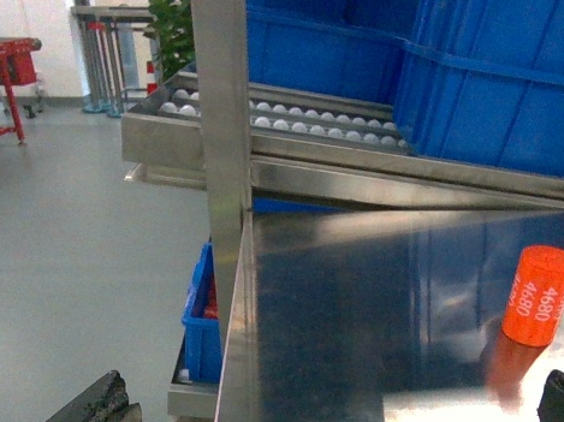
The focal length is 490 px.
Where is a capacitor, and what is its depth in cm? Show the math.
Position in the image: (538, 296)
Edges: (523, 346), (554, 247)
Size in the image = √((554 - 523)² + (346 - 247)²) = 104 px
Actual size ≈ 9.6 cm
Distance from the camera = focal length × actual size / size in the image = 490 × 9.6 / 104 = 45.2 cm
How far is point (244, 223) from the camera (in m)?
0.705
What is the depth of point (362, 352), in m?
0.445
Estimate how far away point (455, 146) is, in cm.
80.3
